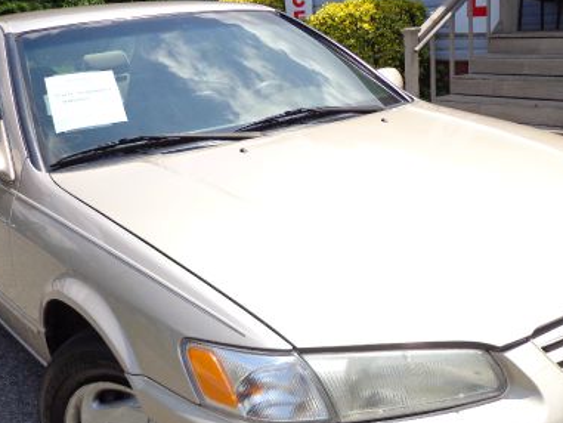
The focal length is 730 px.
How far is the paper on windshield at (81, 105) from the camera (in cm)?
261.7
